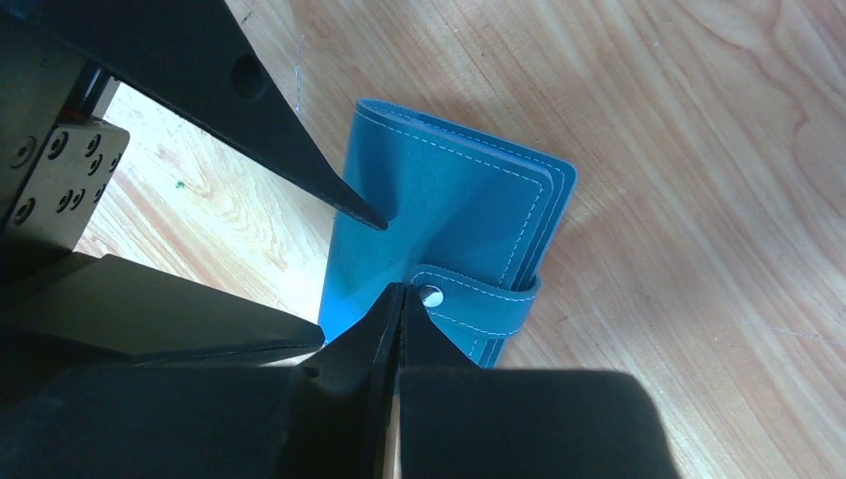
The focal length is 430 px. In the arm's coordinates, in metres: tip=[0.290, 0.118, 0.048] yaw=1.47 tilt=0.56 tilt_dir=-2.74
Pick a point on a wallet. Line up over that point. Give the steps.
Wallet: pixel (468, 192)
Going straight down, the gripper lands at: (427, 257)
Gap right in the picture ≈ 0.020 m
Gap up in the picture ≈ 0.036 m
Picture right, in the arm's axes = (cos(yaw), sin(yaw)) = (cos(1.47), sin(1.47)) = (0.101, 0.995)
Picture up, in the arm's axes = (-sin(yaw), cos(yaw)) = (-0.995, 0.101)
Move = gap right × picture right + gap up × picture up = 0.020 × (0.101, 0.995) + 0.036 × (-0.995, 0.101) = (-0.034, 0.024) m
Goal = tip + move = (0.290, 0.118) + (-0.034, 0.024) = (0.256, 0.142) m
Distance to move = √((-0.034)² + 0.024²) = 0.042 m
Lined up already (within 0.02 m)? 0.042 ≥ 0.02, so no
